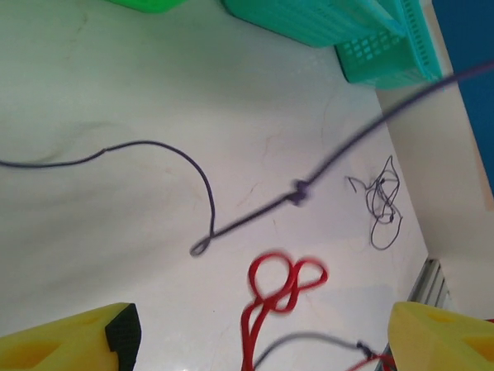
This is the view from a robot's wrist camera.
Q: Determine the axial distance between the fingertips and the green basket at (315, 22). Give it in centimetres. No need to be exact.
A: 31
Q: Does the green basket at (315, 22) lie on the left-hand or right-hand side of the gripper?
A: right
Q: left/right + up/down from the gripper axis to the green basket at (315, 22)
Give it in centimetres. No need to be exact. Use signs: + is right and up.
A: (6, 9)
